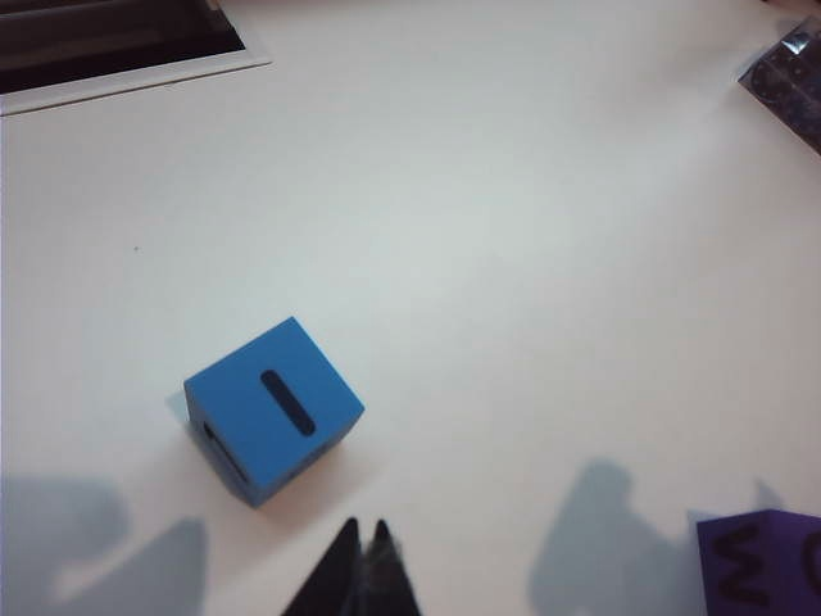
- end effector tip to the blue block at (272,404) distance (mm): 142
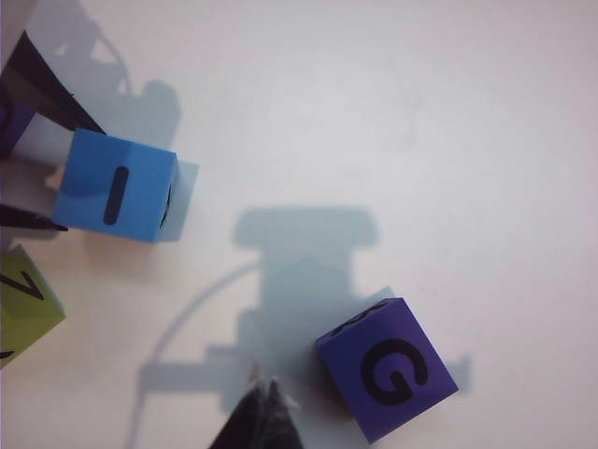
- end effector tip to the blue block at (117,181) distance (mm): 164
